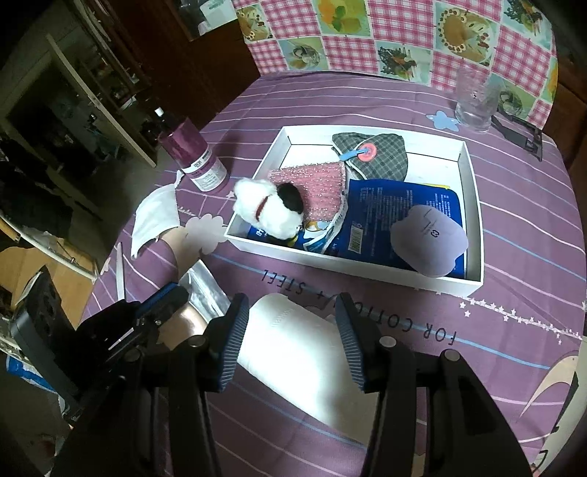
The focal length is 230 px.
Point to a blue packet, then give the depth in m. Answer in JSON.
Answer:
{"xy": [396, 206], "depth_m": 0.206}

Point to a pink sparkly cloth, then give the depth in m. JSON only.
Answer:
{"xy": [312, 184], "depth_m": 0.258}

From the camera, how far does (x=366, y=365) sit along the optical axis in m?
0.069

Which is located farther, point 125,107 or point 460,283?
point 125,107

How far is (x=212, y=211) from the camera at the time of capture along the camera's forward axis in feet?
1.096

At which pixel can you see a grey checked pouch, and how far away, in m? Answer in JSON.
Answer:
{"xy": [382, 158], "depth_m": 0.229}

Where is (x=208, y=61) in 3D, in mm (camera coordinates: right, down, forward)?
(-294, -641, 573)

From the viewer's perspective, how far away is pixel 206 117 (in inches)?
35.55

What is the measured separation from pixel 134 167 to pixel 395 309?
2769 millimetres

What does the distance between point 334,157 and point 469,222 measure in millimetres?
201

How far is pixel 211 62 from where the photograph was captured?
1.887ft

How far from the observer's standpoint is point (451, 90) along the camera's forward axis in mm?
310

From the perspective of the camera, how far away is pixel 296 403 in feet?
0.461

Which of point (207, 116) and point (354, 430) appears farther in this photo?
point (207, 116)

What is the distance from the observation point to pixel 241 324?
10.3 centimetres

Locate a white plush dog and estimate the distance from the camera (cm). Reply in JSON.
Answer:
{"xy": [272, 209], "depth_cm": 22.1}

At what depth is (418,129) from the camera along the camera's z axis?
291mm

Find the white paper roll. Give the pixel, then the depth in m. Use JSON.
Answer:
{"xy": [294, 352], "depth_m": 0.150}

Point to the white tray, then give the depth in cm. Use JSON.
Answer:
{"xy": [352, 266], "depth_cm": 19.8}

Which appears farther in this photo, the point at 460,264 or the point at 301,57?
the point at 301,57

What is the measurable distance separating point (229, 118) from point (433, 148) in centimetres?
45.7

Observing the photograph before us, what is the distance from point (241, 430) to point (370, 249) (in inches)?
9.24

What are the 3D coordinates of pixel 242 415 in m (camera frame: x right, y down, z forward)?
(-0.051, 0.183, 0.184)
